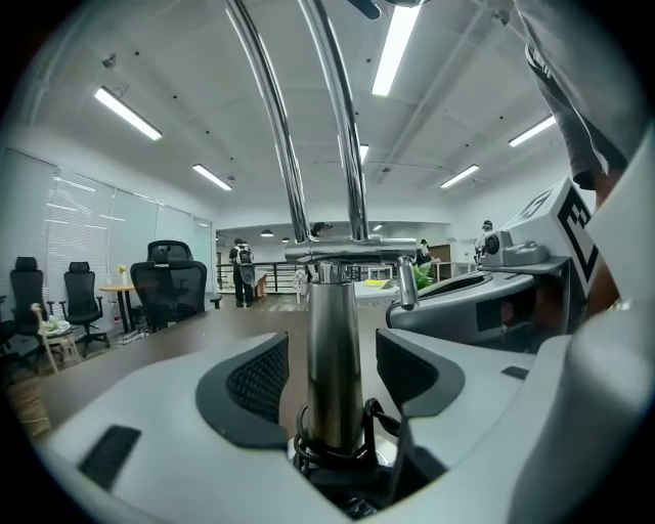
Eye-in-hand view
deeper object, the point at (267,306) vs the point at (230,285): the point at (230,285)
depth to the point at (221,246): 5.02 meters
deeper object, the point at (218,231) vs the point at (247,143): the point at (218,231)
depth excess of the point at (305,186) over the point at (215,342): 4.11 meters
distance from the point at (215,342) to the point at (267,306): 3.02 meters
